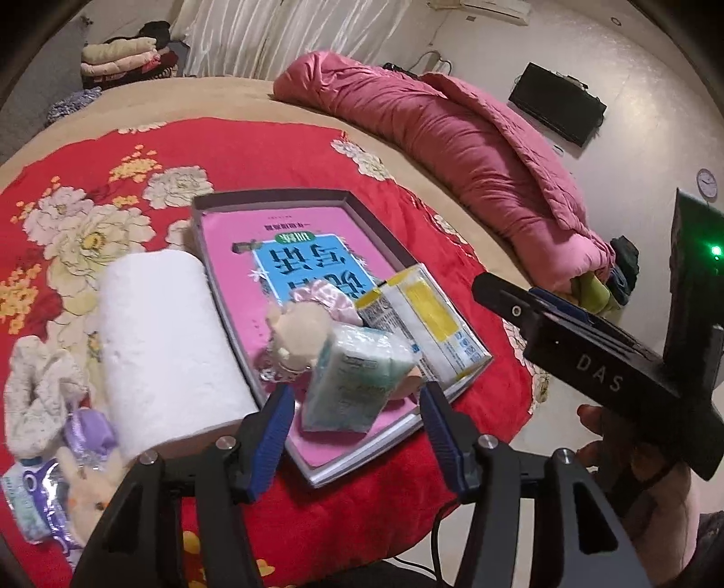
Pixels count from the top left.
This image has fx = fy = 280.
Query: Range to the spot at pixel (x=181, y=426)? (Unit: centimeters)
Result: roughly 10.0 centimeters
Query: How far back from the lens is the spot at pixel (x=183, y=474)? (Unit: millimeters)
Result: roughly 61 millimeters
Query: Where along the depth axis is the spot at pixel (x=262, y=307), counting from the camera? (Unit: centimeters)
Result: roughly 23.6 centimeters
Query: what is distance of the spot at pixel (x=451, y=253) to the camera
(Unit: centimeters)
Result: roughly 42.9 centimeters
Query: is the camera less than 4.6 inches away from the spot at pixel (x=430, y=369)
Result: no
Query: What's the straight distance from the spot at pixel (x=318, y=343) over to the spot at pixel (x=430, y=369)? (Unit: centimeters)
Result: roughly 10.0 centimeters
